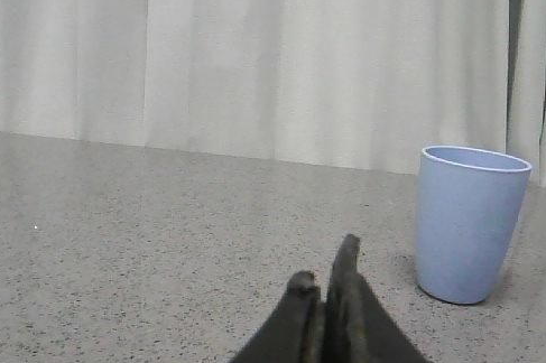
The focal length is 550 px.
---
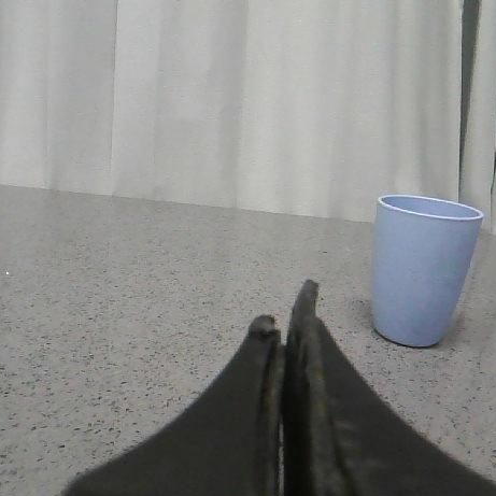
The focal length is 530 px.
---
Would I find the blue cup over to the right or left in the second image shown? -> Right.
